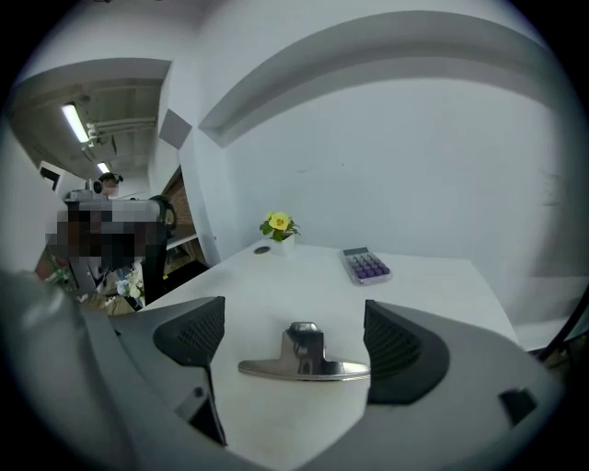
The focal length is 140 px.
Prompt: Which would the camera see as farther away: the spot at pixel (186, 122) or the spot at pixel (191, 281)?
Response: spot at pixel (186, 122)

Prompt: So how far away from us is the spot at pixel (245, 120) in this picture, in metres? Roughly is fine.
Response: 0.62

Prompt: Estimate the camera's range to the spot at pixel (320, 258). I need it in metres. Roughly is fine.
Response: 0.43

